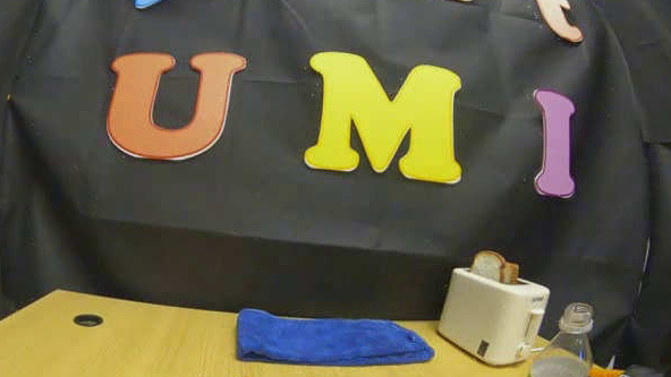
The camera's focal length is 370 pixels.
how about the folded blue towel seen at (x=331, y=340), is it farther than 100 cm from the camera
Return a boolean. false
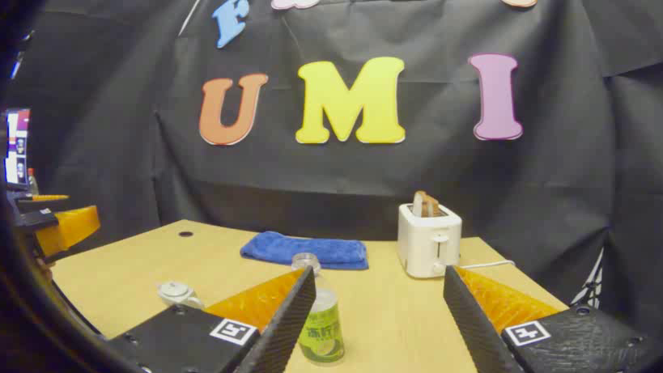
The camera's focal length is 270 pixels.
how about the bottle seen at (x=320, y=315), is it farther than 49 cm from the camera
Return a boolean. false
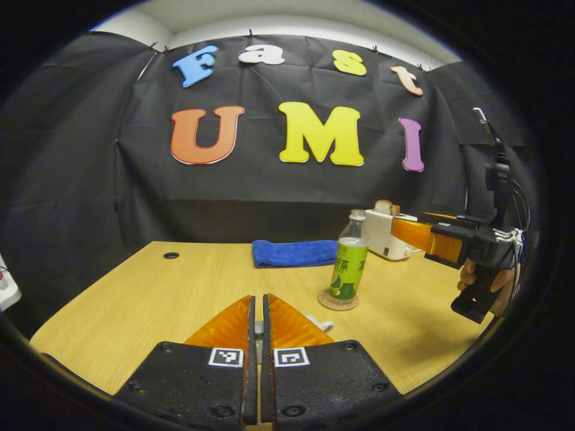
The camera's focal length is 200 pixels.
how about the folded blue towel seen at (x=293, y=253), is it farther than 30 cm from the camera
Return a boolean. true
